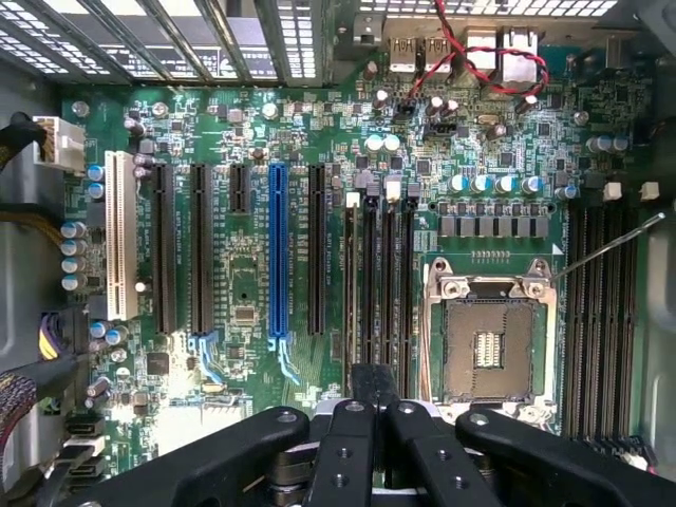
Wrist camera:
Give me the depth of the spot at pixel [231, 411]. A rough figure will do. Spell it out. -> Twenty-two centimetres.
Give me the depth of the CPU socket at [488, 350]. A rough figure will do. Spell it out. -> Twenty-three centimetres.
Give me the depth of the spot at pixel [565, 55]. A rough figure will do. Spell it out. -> Twenty-two centimetres.
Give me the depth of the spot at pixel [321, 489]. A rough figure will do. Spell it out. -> Seven centimetres.
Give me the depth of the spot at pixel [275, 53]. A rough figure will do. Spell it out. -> Eighteen centimetres.
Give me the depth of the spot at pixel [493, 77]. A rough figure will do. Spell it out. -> Twenty centimetres.
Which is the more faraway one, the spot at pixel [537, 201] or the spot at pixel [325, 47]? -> The spot at pixel [537, 201].
